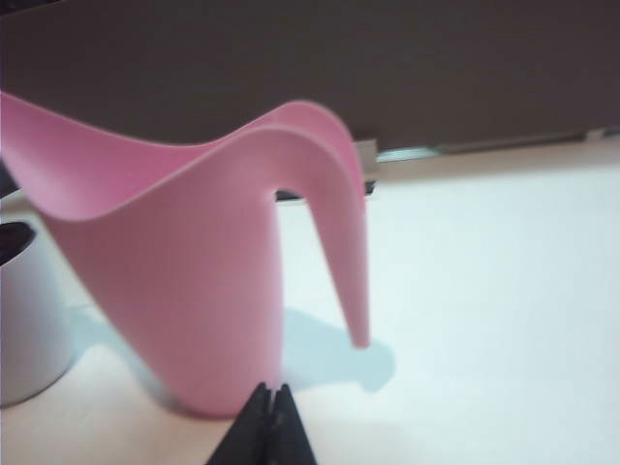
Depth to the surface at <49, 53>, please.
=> 0.754 m
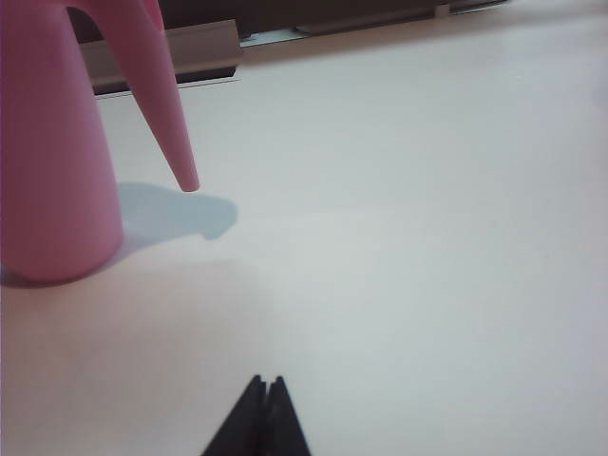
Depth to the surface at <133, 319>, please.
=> 0.282 m
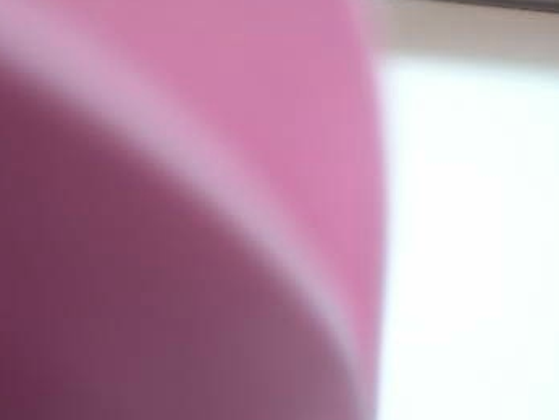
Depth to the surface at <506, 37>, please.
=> 0.525 m
